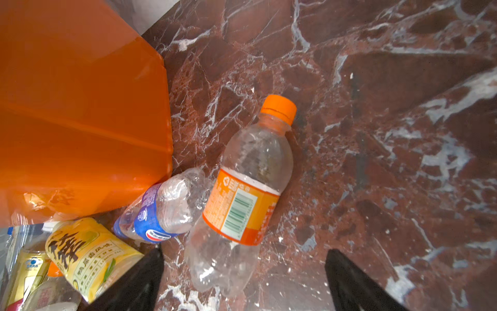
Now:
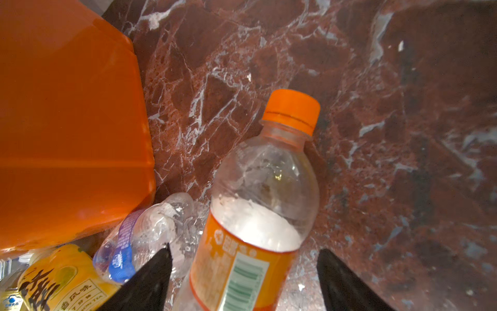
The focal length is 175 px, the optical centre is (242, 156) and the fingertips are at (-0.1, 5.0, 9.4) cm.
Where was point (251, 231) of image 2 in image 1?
[247, 178]
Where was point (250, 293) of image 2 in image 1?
[244, 216]
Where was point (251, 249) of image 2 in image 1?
[246, 187]
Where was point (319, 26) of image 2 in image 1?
[302, 59]
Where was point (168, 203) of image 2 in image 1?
[186, 172]
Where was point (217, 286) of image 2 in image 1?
[222, 211]
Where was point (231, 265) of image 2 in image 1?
[233, 197]
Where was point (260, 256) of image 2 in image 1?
[252, 191]
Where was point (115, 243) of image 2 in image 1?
[139, 206]
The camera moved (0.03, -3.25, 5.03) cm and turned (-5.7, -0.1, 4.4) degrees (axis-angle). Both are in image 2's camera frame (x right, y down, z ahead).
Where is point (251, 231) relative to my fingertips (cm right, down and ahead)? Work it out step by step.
Same point in image 1: (247, 178)
Lens distortion: small
With the camera's turn undone = (247, 178) rotated by (5.7, 0.1, -4.4) degrees = (248, 160)
Shift in y = 160 - 231 = -71 px
Pixels from centre = 160 - 156 = 4 px
Depth = (focal length * move down - pixels from centre * move ahead) / shift = (175 * (-3.25) - 4 * 5.03) / (-71) = (-568.75 - 20.12) / (-71) = -588.87 / (-71) = 8.3 cm
Right of the camera ~ 0.4 cm
Down from the camera ~ 3.3 cm
Offset = (right, down, depth) - fingertips = (0.4, 3.3, 8.3) - (-0.1, 5.0, 9.4) = (0.5, -1.7, -1.1) cm
Is that point where the fingertips would close? no
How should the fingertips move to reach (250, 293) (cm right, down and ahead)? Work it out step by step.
Same point in image 1: (244, 216)
Lens distortion: small
With the camera's turn undone = (244, 216) rotated by (5.7, 0.1, -4.4) degrees = (248, 197)
Shift in y = 197 - 293 = -96 px
Pixels from centre = 197 - 156 = 41 px
Depth = (focal length * move down - pixels from centre * move ahead) / shift = (175 * (-3.25) - 41 * 5.03) / (-96) = (-568.75 - 206.23) / (-96) = -774.98 / (-96) = 8.1 cm
Right of the camera ~ 0.4 cm
Down from the camera ~ 5.9 cm
Offset = (right, down, depth) - fingertips = (0.4, 5.9, 8.1) - (-0.1, 5.0, 9.4) = (0.5, 0.9, -1.3) cm
Is that point where the fingertips would close? yes
